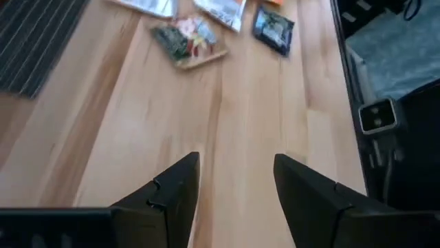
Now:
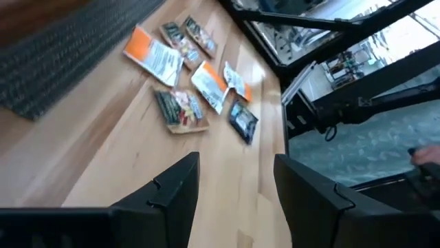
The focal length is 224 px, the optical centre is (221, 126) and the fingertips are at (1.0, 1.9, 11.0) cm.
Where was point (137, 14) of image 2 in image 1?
out of view
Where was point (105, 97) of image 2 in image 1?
[99, 51]
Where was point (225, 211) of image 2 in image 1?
[265, 136]
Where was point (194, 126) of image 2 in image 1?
[209, 54]
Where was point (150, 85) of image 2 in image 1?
[145, 24]
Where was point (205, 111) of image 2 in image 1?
[219, 32]
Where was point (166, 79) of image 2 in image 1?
[161, 11]
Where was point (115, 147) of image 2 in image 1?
[123, 100]
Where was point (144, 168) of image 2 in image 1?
[159, 116]
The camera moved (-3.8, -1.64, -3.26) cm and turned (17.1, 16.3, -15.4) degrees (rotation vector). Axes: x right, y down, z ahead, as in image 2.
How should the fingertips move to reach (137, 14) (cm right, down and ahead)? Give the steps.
Match in image 1: out of view, so can't triangulate
Depth ≈ 28.7 cm
Right of the camera = (x − centre x) × depth ÷ focal length = (137 − 221) × 28.7 ÷ 224 = -10.8 cm
Down from the camera = (y − centre y) × depth ÷ focal length = (14 − 126) × 28.7 ÷ 224 = -14.3 cm
From the fingertips = (right, down, depth) − fingertips = (-10.8, -14.3, 28.7) − (1.0, 1.9, 11.0) = (-11.8, -16.2, 17.7) cm
Would the fingertips close on that exact spot? no
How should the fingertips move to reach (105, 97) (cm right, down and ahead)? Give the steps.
Match in image 1: (99, 51)
Lens distortion: small
Without the rotation = (99, 51) rotated by (-17.1, -16.3, 15.4) degrees = (35, 70)
Shift in x = 35 − 105 = -70 px
Pixels from centre = 35 − 221 = -186 px
Depth = (focal length × move right − pixels from centre × move ahead) ÷ shift = (224 × (-3.8) − (-186) × (-3.26)) ÷ (-70) = (-851.2 − 606.36) ÷ (-70) = -1457.56 ÷ (-70) = 20.8 cm
Right of the camera ≈ -10.9 cm
Down from the camera ≈ -2.7 cm
From the fingertips = (right, down, depth) − fingertips = (-10.9, -2.7, 20.8) − (1.0, 1.9, 11.0) = (-11.9, -4.6, 9.8) cm
Would the fingertips close on that exact spot? no
